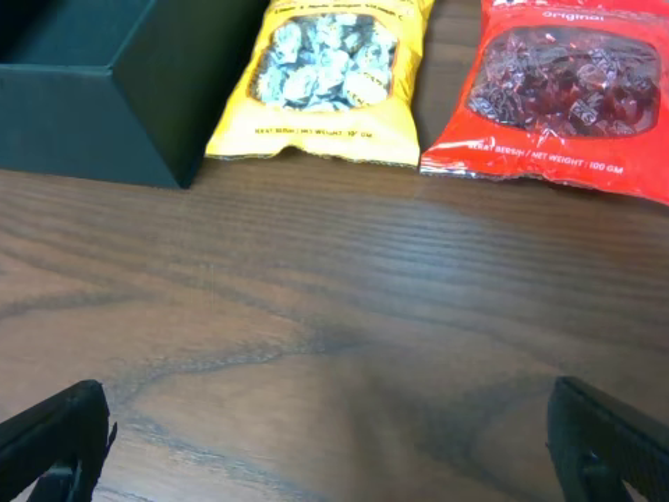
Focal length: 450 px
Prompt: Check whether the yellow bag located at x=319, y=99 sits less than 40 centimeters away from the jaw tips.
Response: yes

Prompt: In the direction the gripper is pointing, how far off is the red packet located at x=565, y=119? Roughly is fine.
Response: I'd say 5 inches.

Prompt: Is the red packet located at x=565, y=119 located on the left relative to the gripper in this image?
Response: no

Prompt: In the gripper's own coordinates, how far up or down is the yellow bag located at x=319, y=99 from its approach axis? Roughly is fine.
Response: Move the gripper 2 inches up.

